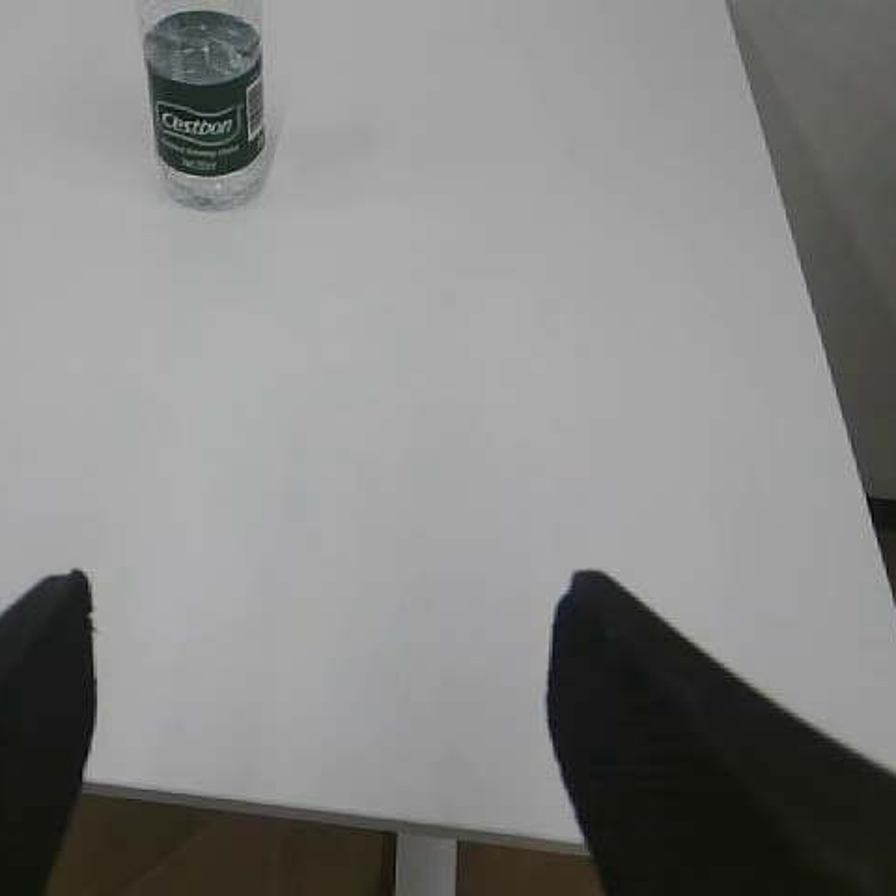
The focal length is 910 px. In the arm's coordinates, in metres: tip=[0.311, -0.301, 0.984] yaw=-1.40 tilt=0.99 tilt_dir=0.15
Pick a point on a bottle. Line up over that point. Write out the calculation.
Bottle: pixel (204, 103)
Where the gripper would land: (288, 844)
Offset right in the image ≈ -0.042 m
Offset up in the image ≈ 0.316 m
Image right, in the arm's axes = (cos(yaw), sin(yaw)) = (cos(-1.40), sin(-1.40)) = (0.170, -0.985)
Image up, in the arm's axes = (-sin(yaw), cos(yaw)) = (0.985, 0.170)
Move = offset right × image right + offset up × image up = -0.042 × (0.170, -0.985) + 0.316 × (0.985, 0.170) = (0.304, 0.095) m
New position = tip + move = (0.311, -0.301) + (0.304, 0.095) = (0.615, -0.206) m
Distance to move = √(0.304² + 0.095²) = 0.318 m
Lined up to begin with (within 0.02 m)? 0.318 ≥ 0.02, so no
